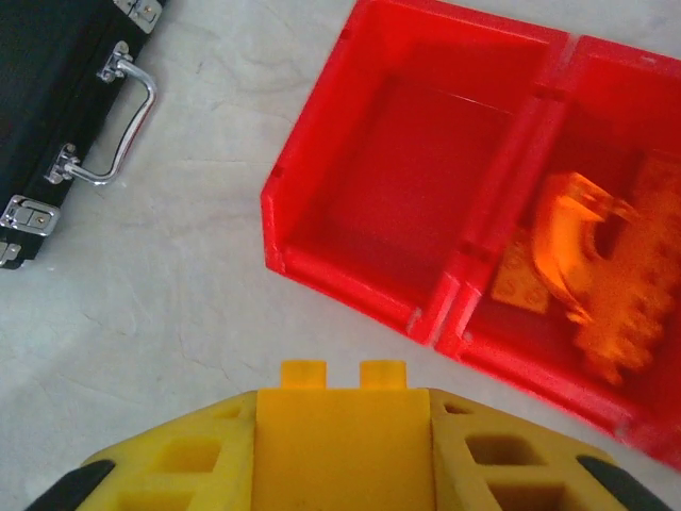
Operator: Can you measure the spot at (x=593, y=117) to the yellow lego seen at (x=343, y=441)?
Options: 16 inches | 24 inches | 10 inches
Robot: 10 inches
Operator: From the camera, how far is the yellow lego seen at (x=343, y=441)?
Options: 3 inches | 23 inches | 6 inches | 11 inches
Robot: 3 inches
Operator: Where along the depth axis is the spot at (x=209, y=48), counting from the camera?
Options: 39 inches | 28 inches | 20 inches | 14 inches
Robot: 14 inches
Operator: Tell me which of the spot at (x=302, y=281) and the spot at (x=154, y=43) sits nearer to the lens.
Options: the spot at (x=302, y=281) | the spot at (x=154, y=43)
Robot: the spot at (x=302, y=281)
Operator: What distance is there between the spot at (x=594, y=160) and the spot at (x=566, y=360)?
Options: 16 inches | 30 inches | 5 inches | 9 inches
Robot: 5 inches
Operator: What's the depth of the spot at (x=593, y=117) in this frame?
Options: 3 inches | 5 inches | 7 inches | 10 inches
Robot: 10 inches
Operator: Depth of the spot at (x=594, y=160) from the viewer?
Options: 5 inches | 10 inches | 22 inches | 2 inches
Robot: 10 inches
